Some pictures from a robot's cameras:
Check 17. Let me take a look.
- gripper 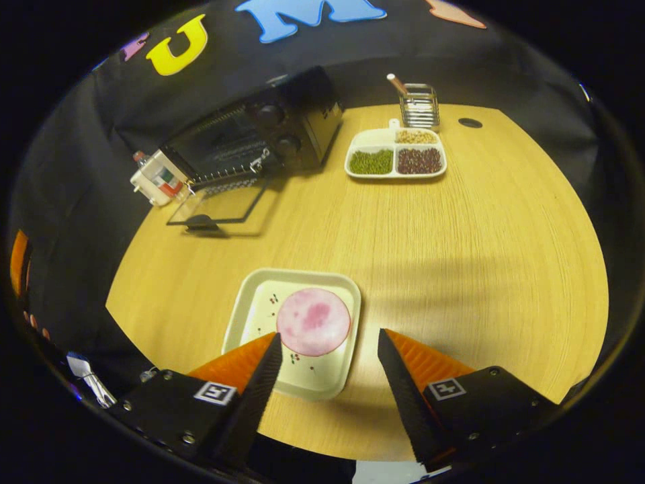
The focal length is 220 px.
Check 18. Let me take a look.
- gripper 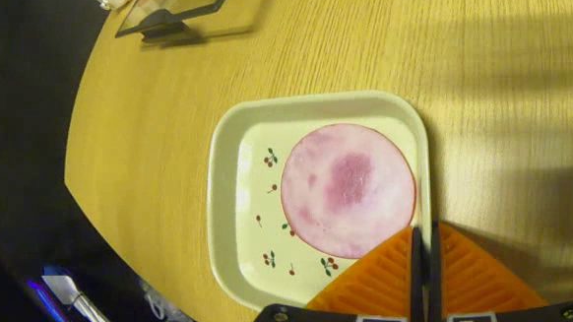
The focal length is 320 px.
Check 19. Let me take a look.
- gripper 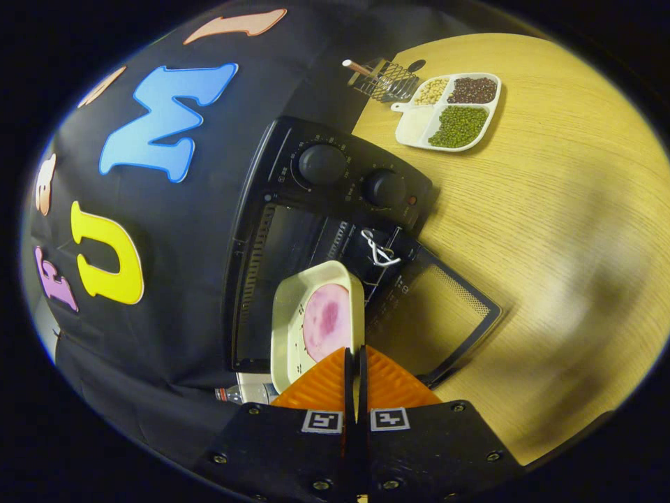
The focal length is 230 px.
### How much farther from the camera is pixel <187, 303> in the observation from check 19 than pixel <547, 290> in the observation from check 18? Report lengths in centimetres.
42.1 cm

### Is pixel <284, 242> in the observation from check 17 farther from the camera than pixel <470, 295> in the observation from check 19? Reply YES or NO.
YES

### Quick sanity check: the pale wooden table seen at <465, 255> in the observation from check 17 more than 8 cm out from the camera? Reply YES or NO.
YES

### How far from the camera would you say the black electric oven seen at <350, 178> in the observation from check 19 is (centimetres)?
17.8 cm

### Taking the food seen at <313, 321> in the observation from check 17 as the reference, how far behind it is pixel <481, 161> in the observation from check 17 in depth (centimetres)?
3.1 cm

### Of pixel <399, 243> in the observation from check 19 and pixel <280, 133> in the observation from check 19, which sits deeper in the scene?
pixel <399, 243> in the observation from check 19

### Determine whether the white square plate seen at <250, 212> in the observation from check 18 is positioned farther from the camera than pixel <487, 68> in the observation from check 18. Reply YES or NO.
YES

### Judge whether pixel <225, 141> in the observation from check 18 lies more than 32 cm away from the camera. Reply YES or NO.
NO

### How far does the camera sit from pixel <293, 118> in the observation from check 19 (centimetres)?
14.0 cm

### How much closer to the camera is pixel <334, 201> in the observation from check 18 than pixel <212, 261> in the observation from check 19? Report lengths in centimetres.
32.8 cm

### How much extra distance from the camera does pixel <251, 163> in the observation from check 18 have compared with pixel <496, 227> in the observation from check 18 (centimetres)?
10.0 cm

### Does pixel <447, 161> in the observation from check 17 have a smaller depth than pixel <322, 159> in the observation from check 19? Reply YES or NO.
NO

